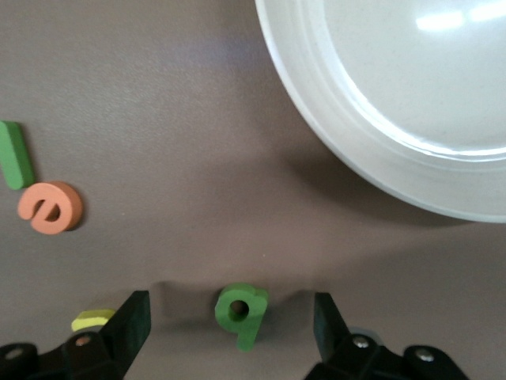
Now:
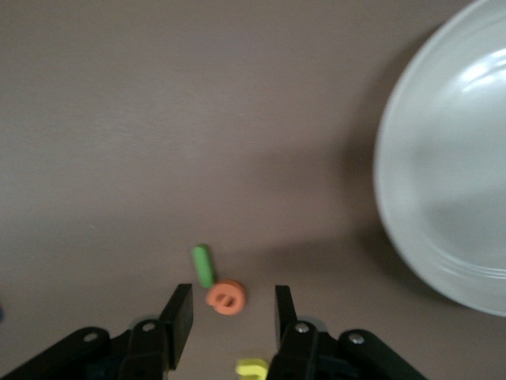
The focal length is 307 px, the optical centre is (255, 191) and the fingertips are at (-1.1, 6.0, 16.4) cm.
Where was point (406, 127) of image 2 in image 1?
out of view
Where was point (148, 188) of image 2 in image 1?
out of view
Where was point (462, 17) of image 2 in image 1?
out of view
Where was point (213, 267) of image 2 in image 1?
[28, 159]
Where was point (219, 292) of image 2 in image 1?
[37, 198]
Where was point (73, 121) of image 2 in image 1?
out of view
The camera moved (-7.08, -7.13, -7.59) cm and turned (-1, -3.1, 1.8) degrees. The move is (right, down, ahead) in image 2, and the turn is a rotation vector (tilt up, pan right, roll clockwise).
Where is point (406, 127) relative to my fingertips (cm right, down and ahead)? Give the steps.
Match in image 1: out of view, so can't triangulate
Depth by eye ≈ 18.9 cm
Right of the camera = (x - centre x) × depth / focal length = (406 - 255) × 18.9 / 307 = 9.3 cm
Down from the camera = (y - centre y) × depth / focal length = (127 - 191) × 18.9 / 307 = -3.9 cm
From the fingertips = (right, down, depth) - fingertips = (9.3, -3.9, 18.9) - (-1.1, 6.0, 16.4) = (10.4, -9.9, 2.5) cm
Between the fingers? no
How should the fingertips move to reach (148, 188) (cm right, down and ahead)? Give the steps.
Match in image 1: out of view, so can't triangulate
Depth by eye ≈ 22.4 cm
Right of the camera = (x - centre x) × depth / focal length = (148 - 255) × 22.4 / 307 = -7.8 cm
Down from the camera = (y - centre y) × depth / focal length = (188 - 191) × 22.4 / 307 = -0.2 cm
From the fingertips = (right, down, depth) - fingertips = (-7.8, -0.2, 22.4) - (-1.1, 6.0, 16.4) = (-6.7, -6.2, 6.0) cm
Between the fingers? no
